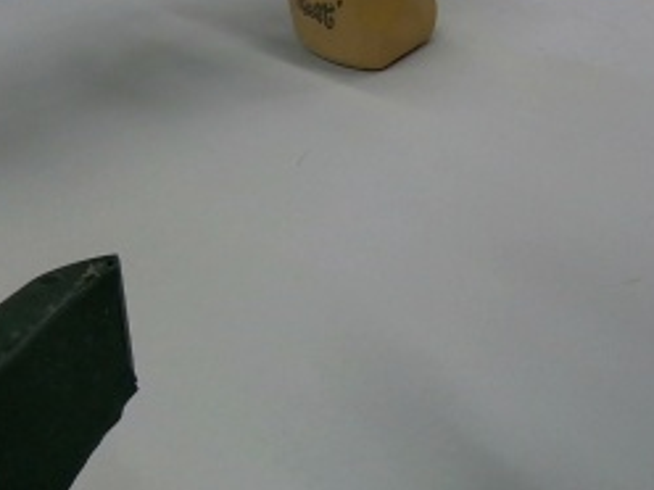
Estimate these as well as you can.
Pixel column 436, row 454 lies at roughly 15.5 cm from the camera.
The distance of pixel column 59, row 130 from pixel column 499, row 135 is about 24.0 cm.
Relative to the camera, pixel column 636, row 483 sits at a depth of 14.0 cm.
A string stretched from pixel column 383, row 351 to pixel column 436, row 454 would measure 3.8 cm.
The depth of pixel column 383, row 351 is 18.2 cm.
